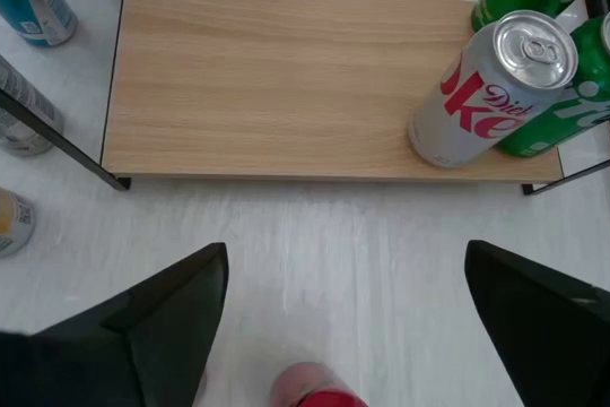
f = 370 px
After a horizontal flip of the picture, would the silver cola can at x=510, y=74 sit further to the left or right than the red can at x=308, y=386?
left
Suppose someone at the camera is told the red can at x=308, y=386 is rightward of the silver cola can at x=510, y=74. Were they told the truth?
no
If this photo were turned upside down, which would then appear higher in it: the silver cola can at x=510, y=74 or the red can at x=308, y=386?
the red can
